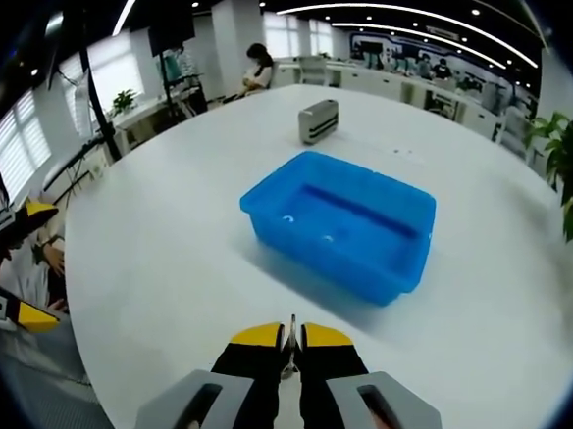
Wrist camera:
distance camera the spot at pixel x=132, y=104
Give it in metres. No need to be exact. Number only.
2.00
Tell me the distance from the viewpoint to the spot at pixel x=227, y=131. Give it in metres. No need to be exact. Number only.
0.48
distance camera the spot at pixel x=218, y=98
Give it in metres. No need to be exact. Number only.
4.16
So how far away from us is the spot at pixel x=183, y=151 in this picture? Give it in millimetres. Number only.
426
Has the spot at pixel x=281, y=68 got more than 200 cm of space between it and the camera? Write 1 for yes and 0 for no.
1
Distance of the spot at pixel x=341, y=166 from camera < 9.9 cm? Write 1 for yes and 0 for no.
0
